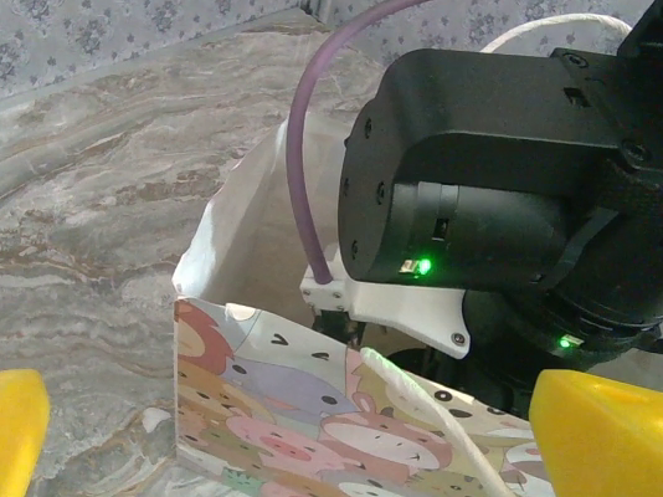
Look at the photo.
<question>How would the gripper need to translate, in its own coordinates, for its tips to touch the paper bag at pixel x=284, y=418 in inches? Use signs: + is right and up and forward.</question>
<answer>0.0, -4.4, 3.7</answer>
